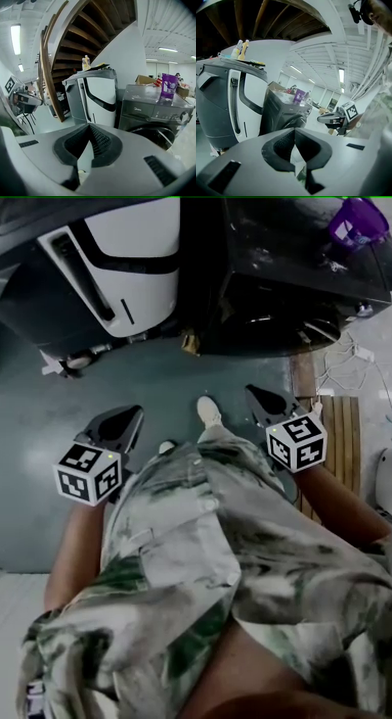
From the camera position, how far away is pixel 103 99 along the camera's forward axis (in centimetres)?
62.9

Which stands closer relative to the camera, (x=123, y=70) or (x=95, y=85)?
(x=95, y=85)

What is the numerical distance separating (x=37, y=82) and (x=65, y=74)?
6.982 feet

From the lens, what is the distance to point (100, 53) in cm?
154.6

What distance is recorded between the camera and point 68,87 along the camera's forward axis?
64.7cm

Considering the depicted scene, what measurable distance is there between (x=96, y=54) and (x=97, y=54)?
0.05 m

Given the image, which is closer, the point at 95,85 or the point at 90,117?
the point at 95,85

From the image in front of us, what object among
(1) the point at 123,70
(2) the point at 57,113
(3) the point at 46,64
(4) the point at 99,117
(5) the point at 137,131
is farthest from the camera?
(1) the point at 123,70

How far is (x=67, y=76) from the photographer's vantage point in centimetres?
160.5

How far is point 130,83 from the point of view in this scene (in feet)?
5.01

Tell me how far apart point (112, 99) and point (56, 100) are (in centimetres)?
126.7

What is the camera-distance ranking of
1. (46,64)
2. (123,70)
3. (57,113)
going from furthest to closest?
(123,70)
(57,113)
(46,64)

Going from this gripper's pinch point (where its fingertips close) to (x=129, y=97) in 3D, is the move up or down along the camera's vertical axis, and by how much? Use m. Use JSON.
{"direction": "up", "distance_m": 0.051}

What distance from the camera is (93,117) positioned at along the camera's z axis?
0.71m

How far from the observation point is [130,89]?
58.6cm

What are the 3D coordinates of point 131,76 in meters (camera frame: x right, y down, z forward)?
(0.932, -0.591, 1.454)

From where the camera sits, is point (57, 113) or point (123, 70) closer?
point (57, 113)

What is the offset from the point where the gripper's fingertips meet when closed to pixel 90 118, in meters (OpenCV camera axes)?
(-0.072, 0.227, 0.634)

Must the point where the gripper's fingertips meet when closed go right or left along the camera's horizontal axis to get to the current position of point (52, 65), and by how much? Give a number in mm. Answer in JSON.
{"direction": "left", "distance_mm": 882}

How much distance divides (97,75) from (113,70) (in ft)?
3.10

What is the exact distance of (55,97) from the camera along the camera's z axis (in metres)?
1.15

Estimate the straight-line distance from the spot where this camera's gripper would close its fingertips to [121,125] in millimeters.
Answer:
459

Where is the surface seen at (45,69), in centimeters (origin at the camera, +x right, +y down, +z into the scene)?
(-109.3, -60.3, 84.6)

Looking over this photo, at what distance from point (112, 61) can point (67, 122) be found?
2137 millimetres

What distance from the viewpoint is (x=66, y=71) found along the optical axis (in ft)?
4.68

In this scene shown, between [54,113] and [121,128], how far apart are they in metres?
1.79

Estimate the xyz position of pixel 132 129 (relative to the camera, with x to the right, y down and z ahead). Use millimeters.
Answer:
(281, 243, 401)
